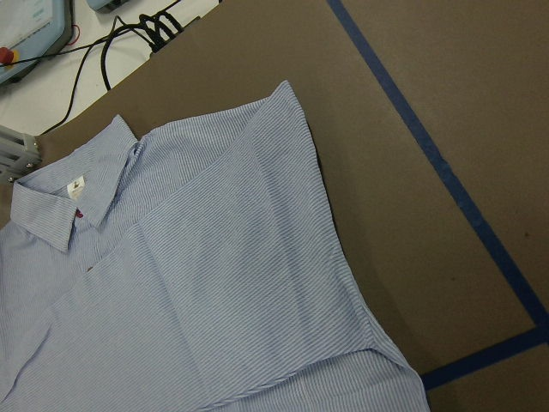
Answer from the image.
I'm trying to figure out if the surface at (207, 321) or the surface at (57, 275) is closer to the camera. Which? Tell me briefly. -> That would be the surface at (207, 321).
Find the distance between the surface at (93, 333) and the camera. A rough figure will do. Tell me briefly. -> Around 39 centimeters.
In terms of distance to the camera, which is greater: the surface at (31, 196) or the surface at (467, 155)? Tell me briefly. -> The surface at (31, 196) is farther.
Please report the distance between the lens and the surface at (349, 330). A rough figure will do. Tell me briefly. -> The camera is 28 centimeters from the surface at (349, 330).
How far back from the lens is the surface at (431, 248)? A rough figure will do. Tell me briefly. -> 28 centimeters, roughly.
